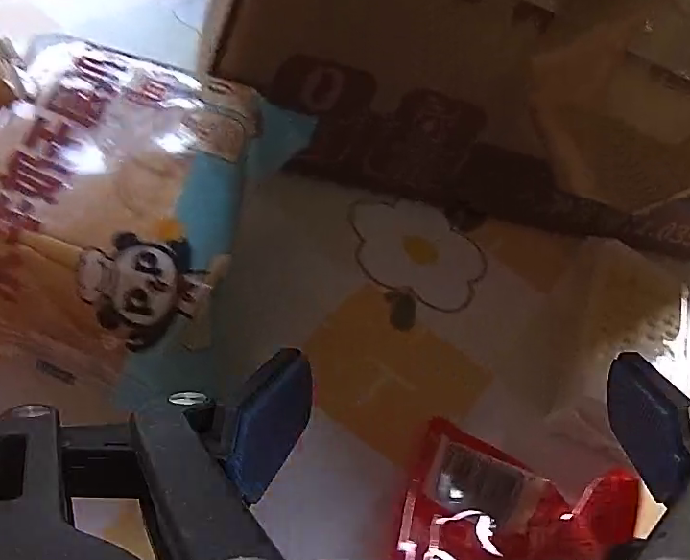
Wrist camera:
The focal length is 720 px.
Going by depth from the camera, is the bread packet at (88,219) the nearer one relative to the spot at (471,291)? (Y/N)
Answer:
Y
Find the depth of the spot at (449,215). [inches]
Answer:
12 in
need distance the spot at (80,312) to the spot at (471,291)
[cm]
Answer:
15 cm
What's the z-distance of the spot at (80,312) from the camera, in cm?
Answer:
17 cm
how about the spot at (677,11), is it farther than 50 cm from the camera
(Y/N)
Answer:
N
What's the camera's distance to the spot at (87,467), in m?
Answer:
0.10 m
